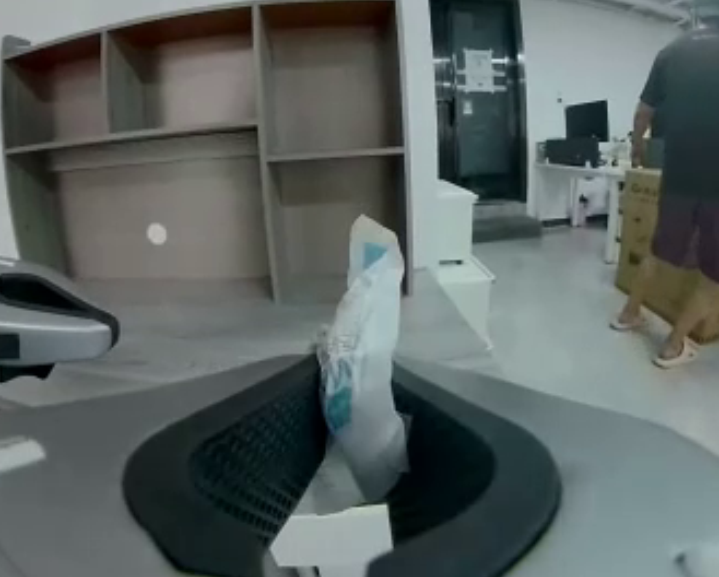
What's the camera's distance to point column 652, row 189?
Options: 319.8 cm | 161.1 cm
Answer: 161.1 cm
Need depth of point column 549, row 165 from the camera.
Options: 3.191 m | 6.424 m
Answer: 3.191 m
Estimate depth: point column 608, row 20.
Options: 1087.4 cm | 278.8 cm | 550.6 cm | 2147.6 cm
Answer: 278.8 cm
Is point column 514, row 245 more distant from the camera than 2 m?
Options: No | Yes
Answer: Yes
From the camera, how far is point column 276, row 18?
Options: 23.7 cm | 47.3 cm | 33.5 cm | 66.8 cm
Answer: 47.3 cm
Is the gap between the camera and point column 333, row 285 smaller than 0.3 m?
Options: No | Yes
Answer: No
